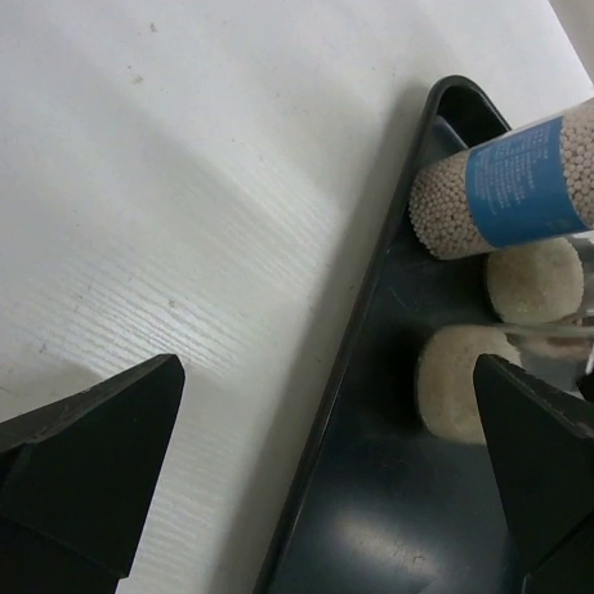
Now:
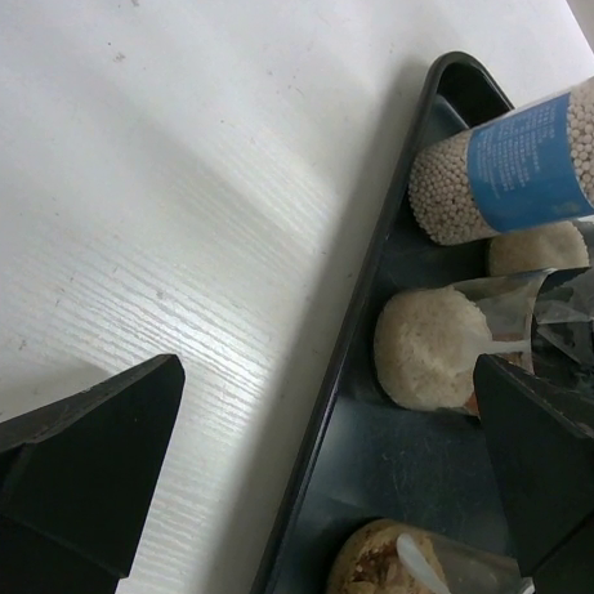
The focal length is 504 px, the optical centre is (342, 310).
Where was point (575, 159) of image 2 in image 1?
[567, 178]
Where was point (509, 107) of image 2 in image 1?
[506, 128]
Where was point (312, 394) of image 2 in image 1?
[315, 402]
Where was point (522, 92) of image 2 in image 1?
[519, 113]
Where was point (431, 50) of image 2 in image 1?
[431, 74]
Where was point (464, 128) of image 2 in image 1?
[463, 147]
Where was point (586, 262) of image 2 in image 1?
[581, 277]
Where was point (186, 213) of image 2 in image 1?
[197, 226]
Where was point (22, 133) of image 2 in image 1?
[47, 150]
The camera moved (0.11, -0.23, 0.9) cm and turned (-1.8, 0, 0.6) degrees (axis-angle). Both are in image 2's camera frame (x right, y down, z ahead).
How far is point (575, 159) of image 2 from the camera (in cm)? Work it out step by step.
In image 1: (567, 178)
Lens distortion: small
With the camera's turn undone = (567, 178) rotated by (1.8, 0, -0.6) degrees = (568, 159)
Parallax in x = 568 − 575 = -7 px, too small to triangulate
Estimated depth ≈ 21.0 cm
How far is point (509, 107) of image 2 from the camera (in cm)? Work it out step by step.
In image 1: (506, 128)
Lens distortion: small
With the camera's turn undone = (506, 128) rotated by (1.8, 0, -0.6) degrees = (506, 108)
Parallax in x = 506 − 509 = -3 px, too small to triangulate
Estimated depth ≈ 31.3 cm
